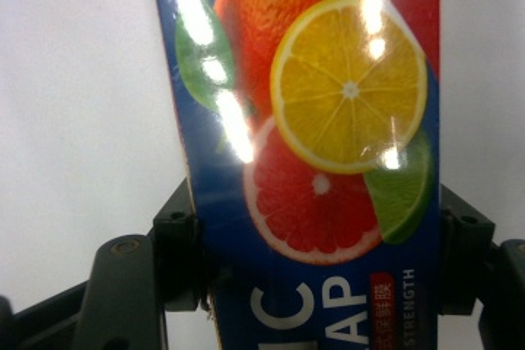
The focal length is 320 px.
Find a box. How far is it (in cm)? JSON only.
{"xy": [304, 76], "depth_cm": 5.2}
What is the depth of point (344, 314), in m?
0.06
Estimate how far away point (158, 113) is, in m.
0.11
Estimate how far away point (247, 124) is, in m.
0.05
